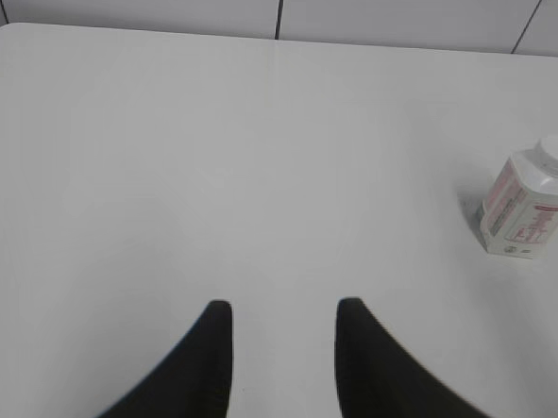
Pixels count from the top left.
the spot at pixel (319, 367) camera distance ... 31.4 centimetres.
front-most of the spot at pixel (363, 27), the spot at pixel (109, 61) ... The spot at pixel (109, 61).
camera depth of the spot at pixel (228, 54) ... 56.8 centimetres.
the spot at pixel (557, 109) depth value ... 54.7 centimetres.
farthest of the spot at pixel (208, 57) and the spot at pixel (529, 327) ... The spot at pixel (208, 57).
